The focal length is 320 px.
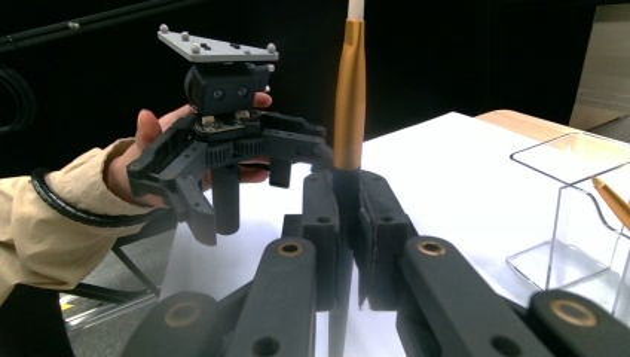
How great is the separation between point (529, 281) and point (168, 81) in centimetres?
104.9

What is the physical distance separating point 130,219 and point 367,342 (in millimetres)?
246

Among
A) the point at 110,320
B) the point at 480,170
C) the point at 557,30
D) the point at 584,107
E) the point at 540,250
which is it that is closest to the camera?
the point at 540,250

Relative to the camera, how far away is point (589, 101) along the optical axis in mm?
1327

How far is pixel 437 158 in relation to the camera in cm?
45.2

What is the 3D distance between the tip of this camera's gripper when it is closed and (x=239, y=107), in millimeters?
154

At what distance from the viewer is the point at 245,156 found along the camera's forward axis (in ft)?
0.809

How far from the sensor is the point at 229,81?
8.55 inches

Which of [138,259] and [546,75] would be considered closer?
[546,75]

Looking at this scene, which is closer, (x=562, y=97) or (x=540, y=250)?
(x=540, y=250)

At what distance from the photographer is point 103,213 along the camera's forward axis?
298 mm

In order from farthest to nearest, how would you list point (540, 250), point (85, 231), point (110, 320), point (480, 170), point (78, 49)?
1. point (110, 320)
2. point (78, 49)
3. point (480, 170)
4. point (85, 231)
5. point (540, 250)

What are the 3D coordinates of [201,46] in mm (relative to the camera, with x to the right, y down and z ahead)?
(-74, -86, 211)

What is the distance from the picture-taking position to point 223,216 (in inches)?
11.19

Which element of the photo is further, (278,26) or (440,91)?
(440,91)

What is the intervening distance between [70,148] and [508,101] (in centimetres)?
154.9

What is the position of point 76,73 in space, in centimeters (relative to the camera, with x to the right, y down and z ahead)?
(-69.3, -30.3, 93.3)

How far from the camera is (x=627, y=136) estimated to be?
1.493 meters

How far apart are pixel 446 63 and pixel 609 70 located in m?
0.636

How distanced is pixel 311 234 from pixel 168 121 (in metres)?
0.214

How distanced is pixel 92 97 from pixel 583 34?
1.515m

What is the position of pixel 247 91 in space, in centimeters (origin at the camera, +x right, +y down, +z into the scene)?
(-4.8, -6.2, 23.2)

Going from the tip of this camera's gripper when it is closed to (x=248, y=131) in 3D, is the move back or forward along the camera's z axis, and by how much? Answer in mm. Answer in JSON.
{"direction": "forward", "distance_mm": 129}

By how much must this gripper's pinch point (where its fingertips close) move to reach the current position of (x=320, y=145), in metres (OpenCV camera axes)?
(-0.004, -0.031, 0.133)

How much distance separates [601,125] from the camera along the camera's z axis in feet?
5.309

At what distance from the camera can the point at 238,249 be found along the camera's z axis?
14.75 inches

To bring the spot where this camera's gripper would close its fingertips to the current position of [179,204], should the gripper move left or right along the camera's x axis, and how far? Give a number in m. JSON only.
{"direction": "left", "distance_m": 0.082}
